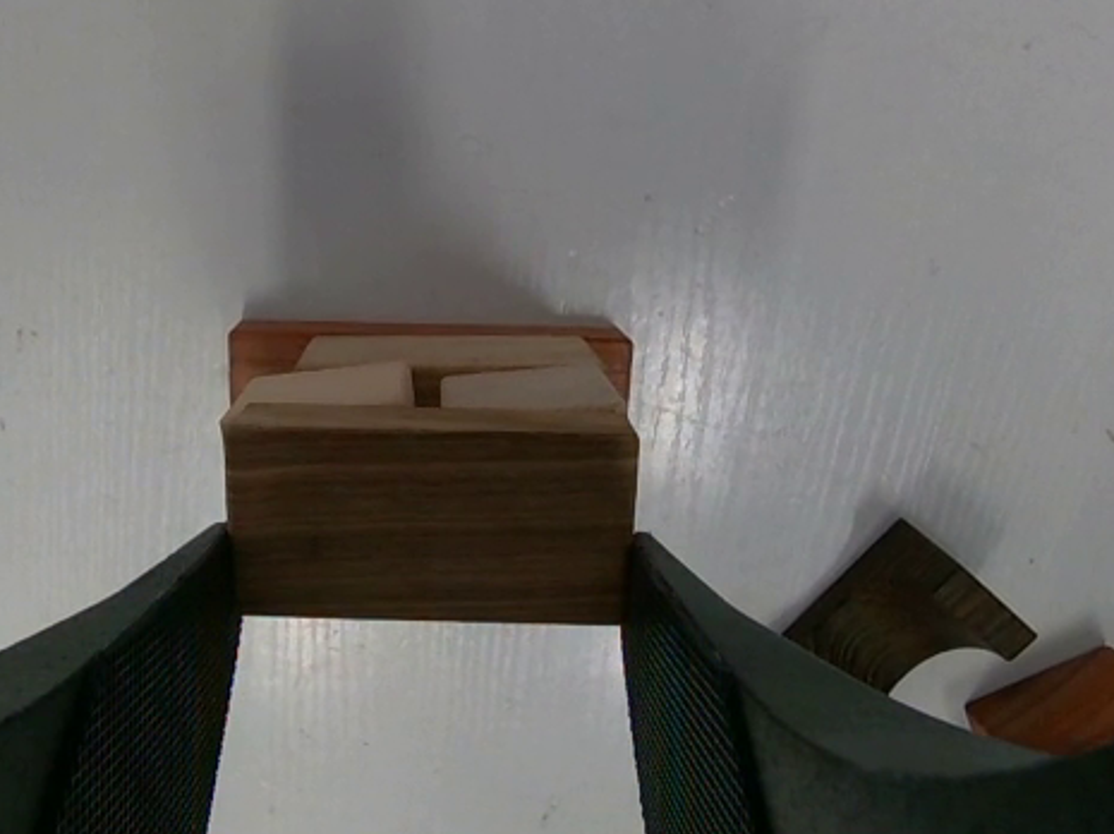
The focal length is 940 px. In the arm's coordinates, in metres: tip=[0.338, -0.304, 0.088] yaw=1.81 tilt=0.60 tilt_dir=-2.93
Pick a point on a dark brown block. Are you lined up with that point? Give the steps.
Dark brown block: pixel (430, 538)
Going straight down, the gripper lands at: (433, 546)
Offset right in the image ≈ 0.000 m
Offset up in the image ≈ 0.005 m
Image right, in the arm's axes = (cos(yaw), sin(yaw)) = (cos(1.81), sin(1.81)) = (-0.237, 0.972)
Image up, in the arm's axes = (-sin(yaw), cos(yaw)) = (-0.972, -0.237)
Move = offset right × image right + offset up × image up = 0.000 × (-0.237, 0.972) + 0.005 × (-0.972, -0.237) = (-0.005, -0.001) m
Goal = tip + move = (0.338, -0.304) + (-0.005, -0.001) = (0.333, -0.305) m
Length of the move = √((-0.005)² + (-0.001)²) = 0.005 m
Lined up (within 0.02 m)? 0.005 < 0.02, so yes
